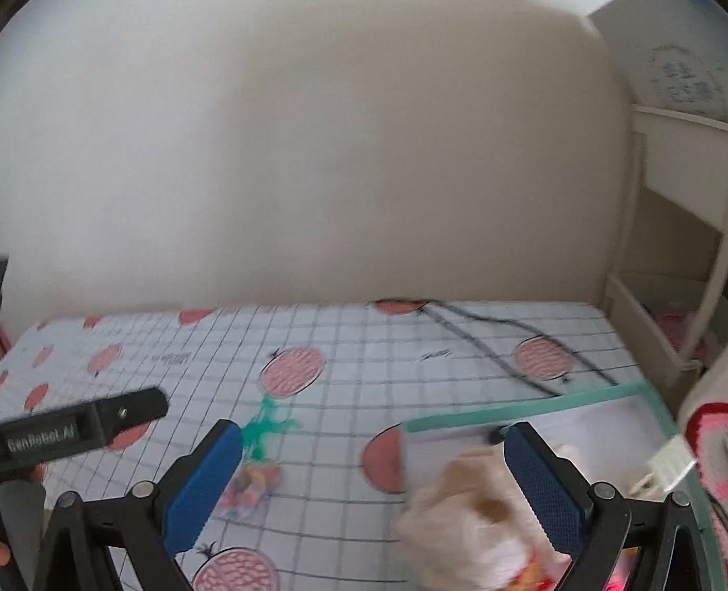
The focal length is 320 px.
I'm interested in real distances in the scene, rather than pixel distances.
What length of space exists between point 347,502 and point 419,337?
191mm

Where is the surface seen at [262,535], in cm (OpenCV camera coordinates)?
(-7.2, 16.4, 16.5)

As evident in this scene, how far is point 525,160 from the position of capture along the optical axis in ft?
1.159

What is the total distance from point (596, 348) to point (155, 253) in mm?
680

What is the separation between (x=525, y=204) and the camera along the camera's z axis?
1.264 feet

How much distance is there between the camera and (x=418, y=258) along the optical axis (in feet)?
1.477

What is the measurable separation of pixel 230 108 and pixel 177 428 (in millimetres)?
399

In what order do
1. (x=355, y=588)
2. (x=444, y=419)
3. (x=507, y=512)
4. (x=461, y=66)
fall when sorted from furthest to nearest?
(x=461, y=66) → (x=444, y=419) → (x=355, y=588) → (x=507, y=512)

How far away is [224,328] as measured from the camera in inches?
15.09

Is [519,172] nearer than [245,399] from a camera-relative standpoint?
No

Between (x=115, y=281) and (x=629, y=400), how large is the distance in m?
0.841

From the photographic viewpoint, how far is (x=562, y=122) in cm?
31.3

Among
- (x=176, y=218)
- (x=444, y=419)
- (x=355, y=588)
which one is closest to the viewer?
(x=355, y=588)

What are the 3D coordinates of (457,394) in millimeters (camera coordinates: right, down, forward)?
(83, 86, 262)

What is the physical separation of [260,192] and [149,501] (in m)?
0.427

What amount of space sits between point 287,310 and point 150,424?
0.722 ft

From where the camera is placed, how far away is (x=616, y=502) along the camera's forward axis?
4.6 cm

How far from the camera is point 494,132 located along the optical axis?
342mm

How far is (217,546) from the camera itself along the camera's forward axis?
0.506ft

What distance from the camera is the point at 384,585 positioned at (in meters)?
0.132

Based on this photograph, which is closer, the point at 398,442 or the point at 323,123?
the point at 398,442

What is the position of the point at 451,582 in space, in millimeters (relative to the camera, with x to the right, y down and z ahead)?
(39, 127, 94)
